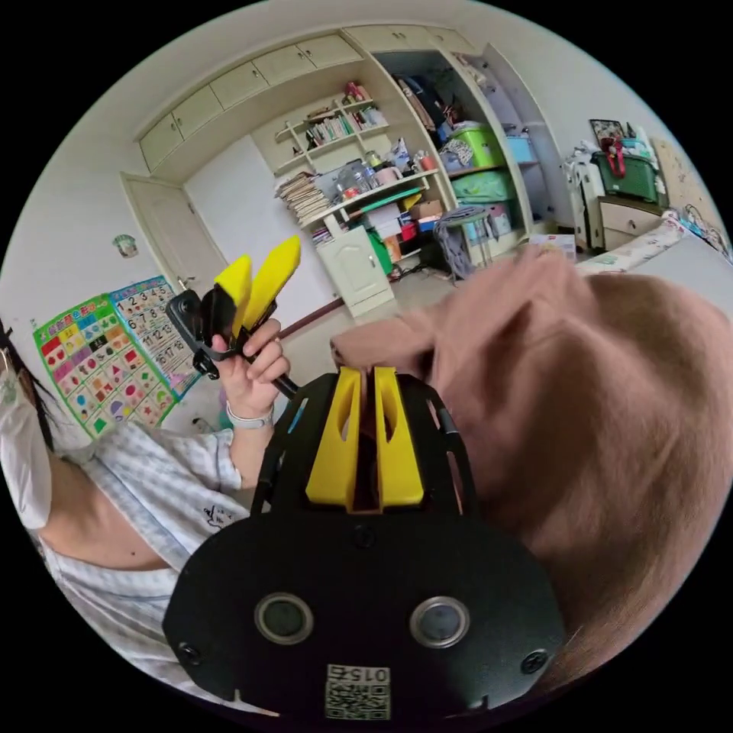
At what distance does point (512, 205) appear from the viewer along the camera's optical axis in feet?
4.432

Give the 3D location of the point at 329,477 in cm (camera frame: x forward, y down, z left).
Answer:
(6.4, 3.4, 1.2)

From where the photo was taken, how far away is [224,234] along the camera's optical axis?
1.682 metres

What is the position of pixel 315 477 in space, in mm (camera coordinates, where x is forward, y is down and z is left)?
(63, 35, 16)

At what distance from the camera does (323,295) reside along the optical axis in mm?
2202

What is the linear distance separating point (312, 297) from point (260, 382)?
2.191m

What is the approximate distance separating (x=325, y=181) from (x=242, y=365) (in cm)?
208.3

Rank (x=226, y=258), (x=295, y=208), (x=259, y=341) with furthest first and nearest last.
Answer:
(x=226, y=258) > (x=295, y=208) > (x=259, y=341)

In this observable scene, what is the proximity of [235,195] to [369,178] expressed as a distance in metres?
1.361

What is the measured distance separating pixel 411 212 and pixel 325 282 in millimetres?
1094

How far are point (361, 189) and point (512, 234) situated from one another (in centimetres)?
143.3

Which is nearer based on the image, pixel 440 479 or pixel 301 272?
pixel 440 479

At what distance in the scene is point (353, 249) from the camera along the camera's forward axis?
5.071 ft

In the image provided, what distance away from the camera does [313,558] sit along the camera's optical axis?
38mm

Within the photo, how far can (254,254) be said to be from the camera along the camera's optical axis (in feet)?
6.148

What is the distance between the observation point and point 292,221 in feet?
5.682

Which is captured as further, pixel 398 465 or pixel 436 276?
pixel 436 276

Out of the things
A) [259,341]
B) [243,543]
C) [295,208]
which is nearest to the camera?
[243,543]

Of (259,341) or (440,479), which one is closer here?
(440,479)

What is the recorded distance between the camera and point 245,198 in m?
1.507

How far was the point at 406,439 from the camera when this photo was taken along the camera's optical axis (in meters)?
0.076

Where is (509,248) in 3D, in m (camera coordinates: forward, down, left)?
(1.568, -1.145, -1.350)

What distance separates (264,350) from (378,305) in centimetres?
171.9
